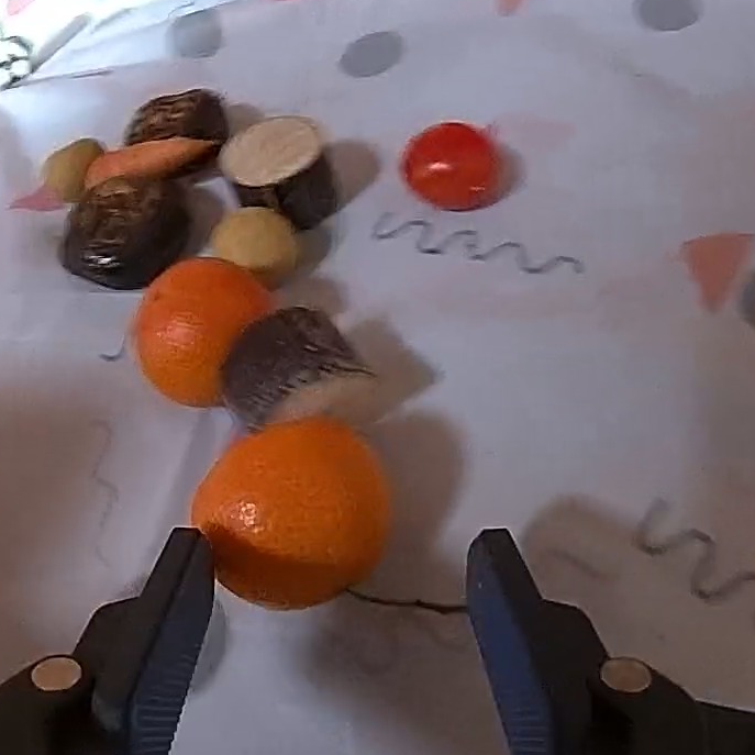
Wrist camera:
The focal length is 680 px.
**Quick one: tapping the red tomato @ (453, 164) to move it nearer the carrot @ (145, 161). right or left side, as seen in the image?**
Right

**To make the red tomato @ (453, 164) bump the carrot @ (145, 161) by a sideways shove, should the shove go rightward or leftward, as the camera sees it?**
Leftward

